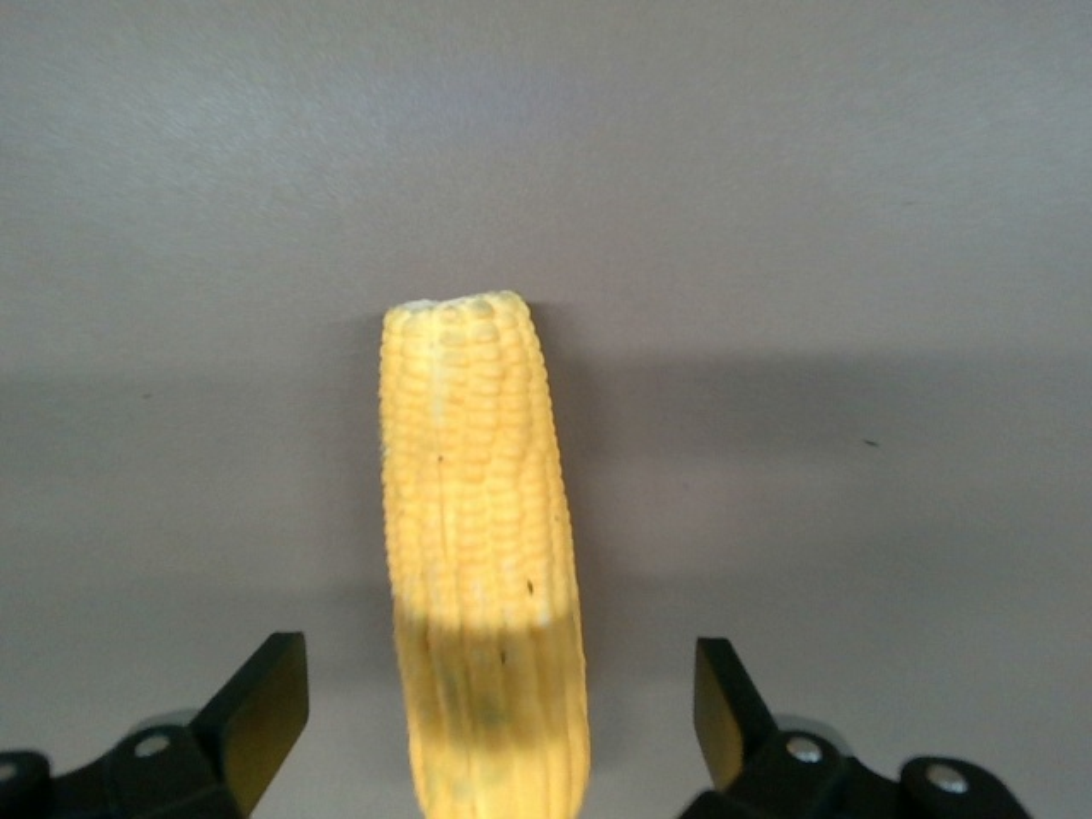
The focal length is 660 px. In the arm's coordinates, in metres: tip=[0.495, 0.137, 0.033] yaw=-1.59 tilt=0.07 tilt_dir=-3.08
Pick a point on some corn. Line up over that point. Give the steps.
Corn: pixel (475, 511)
Spot straight below the gripper: (506, 652)
Error right in the image ≈ -0.006 m
Error up in the image ≈ 0.038 m
Image right, in the arm's axes = (cos(yaw), sin(yaw)) = (cos(-1.59), sin(-1.59)) = (-0.019, -1.000)
Image up, in the arm's axes = (-sin(yaw), cos(yaw)) = (1.000, -0.019)
Move = error right × image right + error up × image up = -0.006 × (-0.019, -1.000) + 0.038 × (1.000, -0.019) = (0.038, 0.005) m
Goal = tip + move = (0.495, 0.137) + (0.038, 0.005) = (0.533, 0.142) m
Length of the move = √(0.038² + 0.005²) = 0.038 m
Lined up before the move (within 0.02 m)? 0.038 ≥ 0.02, so no
